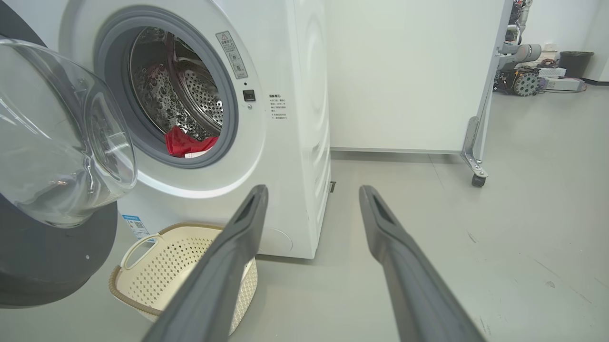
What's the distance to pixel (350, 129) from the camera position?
Approx. 1.071 m
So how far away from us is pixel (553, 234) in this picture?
Approx. 0.707 m
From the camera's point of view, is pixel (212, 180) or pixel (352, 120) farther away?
Pixel (352, 120)
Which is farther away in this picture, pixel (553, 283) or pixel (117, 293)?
Pixel (553, 283)
